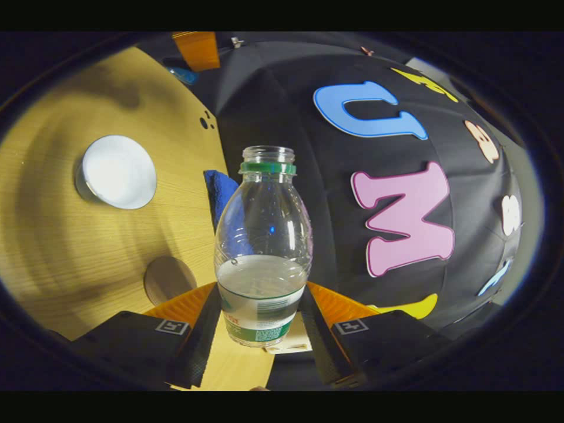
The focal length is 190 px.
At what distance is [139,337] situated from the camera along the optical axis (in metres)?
0.047

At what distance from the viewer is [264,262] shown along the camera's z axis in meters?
0.102

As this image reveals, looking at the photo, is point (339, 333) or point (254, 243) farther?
point (254, 243)

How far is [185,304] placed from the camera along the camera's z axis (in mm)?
94

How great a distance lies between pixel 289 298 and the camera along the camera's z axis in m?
0.109

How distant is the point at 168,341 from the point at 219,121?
714 mm

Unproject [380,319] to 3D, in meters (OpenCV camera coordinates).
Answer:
(0.054, 0.060, 0.075)

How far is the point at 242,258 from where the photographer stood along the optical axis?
0.102 m

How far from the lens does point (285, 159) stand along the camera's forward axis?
0.110 m

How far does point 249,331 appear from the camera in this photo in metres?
0.111

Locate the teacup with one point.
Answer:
(118,171)

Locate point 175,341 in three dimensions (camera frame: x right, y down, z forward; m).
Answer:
(-0.042, 0.059, 0.052)

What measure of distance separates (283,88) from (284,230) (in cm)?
67.8

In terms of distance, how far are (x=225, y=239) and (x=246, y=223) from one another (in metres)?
0.017

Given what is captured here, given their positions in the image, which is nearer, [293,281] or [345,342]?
[345,342]

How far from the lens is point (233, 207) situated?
0.353 feet

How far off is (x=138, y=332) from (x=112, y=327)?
0.016 meters

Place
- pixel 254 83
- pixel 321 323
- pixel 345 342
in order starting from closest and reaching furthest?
pixel 345 342, pixel 321 323, pixel 254 83
